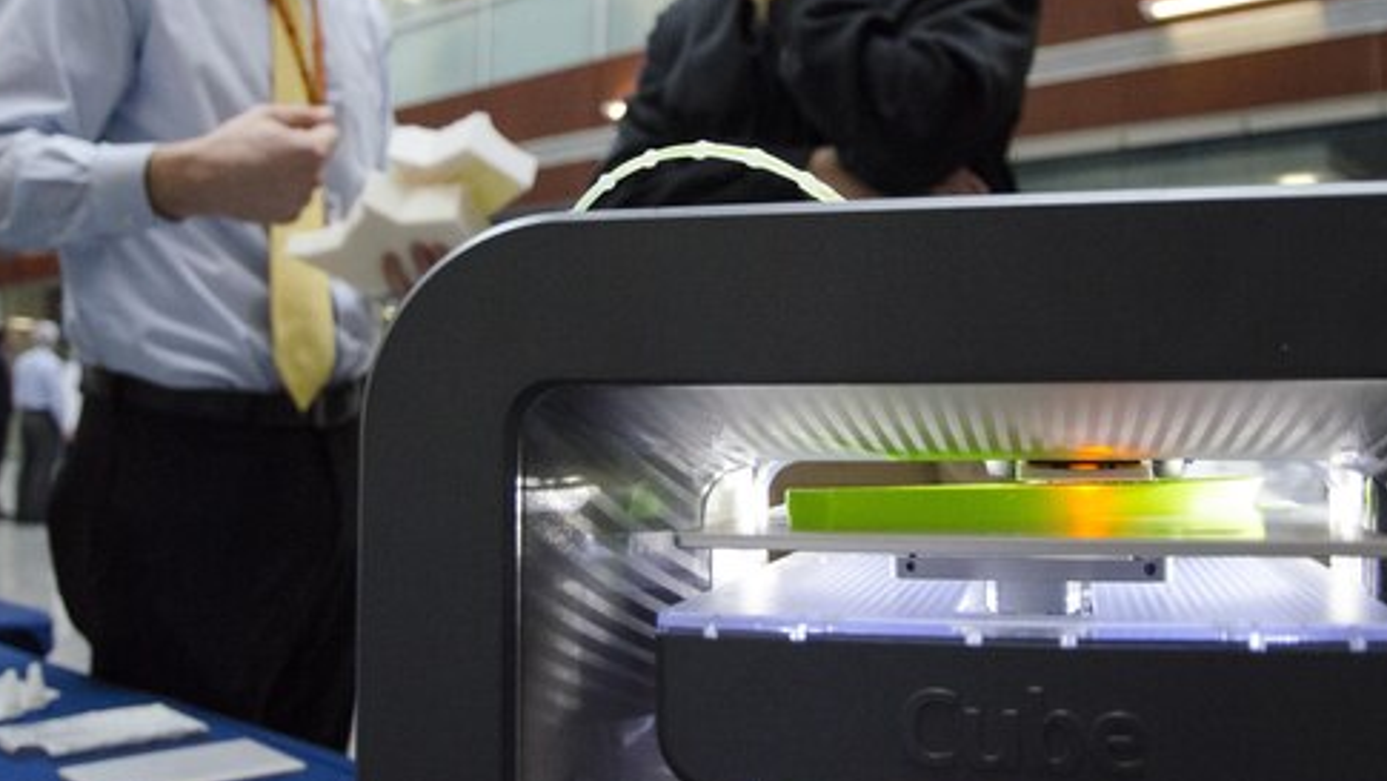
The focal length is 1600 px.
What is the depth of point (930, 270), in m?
0.69
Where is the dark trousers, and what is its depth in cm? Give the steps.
Position in the image: (213, 562)
Endpoints: (81, 407), (350, 733)
Apparent size = √((350 - 81)² + (733 - 407)²) = 423 px
Physical size ≈ 43.8 cm
Depth = focal length × physical size / apparent size = 1600 × 43.8 / 423 = 165.7 cm
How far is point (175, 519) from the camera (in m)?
1.65
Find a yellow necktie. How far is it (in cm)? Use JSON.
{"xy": [298, 276], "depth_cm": 173.9}
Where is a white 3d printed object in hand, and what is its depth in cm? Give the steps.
Position in the image: (421, 201)
Endpoints: (318, 267), (510, 144)
Apparent size = √((510 - 318)² + (267 - 144)²) = 228 px
Physical size ≈ 22.8 cm
Depth = focal length × physical size / apparent size = 1600 × 22.8 / 228 = 160.0 cm
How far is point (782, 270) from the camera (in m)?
0.70
